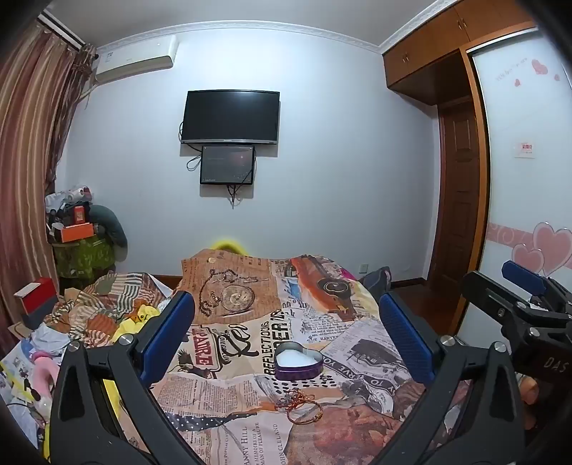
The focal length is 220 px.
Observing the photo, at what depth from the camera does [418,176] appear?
6.177ft

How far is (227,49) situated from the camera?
4.460 feet

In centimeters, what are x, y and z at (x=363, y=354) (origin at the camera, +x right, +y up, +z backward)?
(17.3, -27.9, -41.5)

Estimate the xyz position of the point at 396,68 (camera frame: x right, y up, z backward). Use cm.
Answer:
(102.0, 150.7, -143.8)

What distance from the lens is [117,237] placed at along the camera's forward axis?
4.472ft

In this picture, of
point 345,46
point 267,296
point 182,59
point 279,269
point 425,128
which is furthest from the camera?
point 425,128

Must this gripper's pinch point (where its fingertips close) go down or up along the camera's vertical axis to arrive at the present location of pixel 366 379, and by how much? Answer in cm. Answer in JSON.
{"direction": "down", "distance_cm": 24.9}

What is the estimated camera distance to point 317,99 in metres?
1.586

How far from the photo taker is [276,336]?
49.8cm

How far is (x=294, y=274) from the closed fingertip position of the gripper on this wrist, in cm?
92.2

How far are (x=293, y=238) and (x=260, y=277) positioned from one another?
2.938ft

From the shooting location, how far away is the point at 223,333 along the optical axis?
491 millimetres

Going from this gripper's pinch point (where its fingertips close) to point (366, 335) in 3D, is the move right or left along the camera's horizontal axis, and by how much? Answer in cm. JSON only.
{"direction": "right", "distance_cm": 20.3}

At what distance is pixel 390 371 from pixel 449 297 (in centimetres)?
197.8

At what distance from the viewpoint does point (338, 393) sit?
0.293 m

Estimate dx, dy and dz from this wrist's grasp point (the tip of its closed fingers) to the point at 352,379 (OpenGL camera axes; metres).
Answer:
(0.128, -0.253, -0.209)

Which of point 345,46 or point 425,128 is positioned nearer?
point 345,46

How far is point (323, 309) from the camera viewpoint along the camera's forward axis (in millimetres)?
797

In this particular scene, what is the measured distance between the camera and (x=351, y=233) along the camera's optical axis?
1.854 metres

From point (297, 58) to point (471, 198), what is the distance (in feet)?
6.517

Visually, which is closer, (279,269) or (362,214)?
(279,269)

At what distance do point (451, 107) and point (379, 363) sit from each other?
2.406 meters

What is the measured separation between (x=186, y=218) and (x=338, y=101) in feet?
5.182

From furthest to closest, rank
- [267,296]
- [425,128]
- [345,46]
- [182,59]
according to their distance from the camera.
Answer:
[425,128] > [345,46] > [182,59] > [267,296]

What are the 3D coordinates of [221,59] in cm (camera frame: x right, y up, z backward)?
(-54.9, 142.6, -137.3)

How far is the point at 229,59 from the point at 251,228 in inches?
57.36

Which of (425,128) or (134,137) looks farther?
(425,128)
